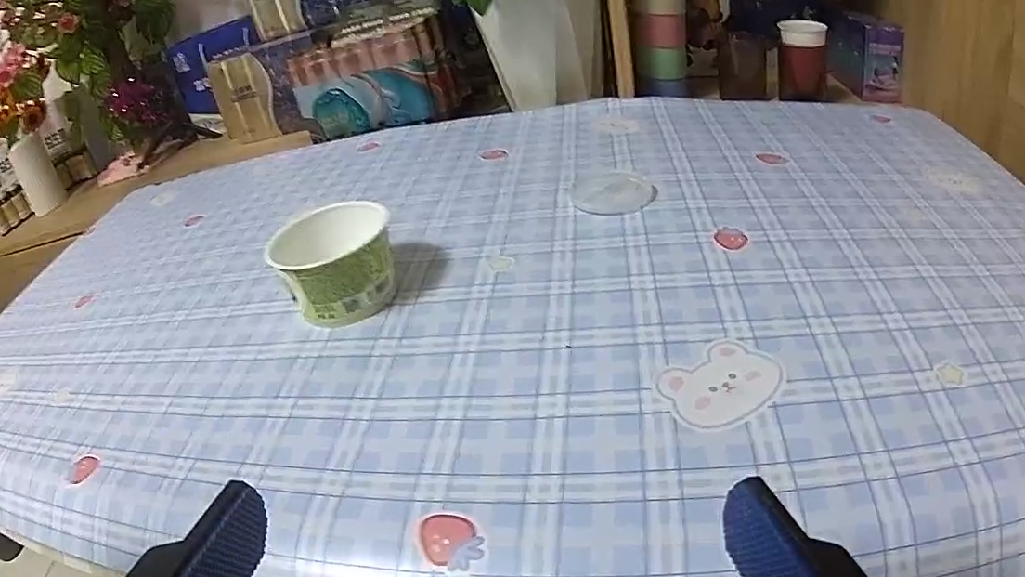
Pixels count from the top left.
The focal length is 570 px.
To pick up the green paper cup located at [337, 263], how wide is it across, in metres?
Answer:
0.073
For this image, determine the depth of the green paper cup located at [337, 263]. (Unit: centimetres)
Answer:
33.2
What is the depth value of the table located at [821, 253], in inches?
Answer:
13.4
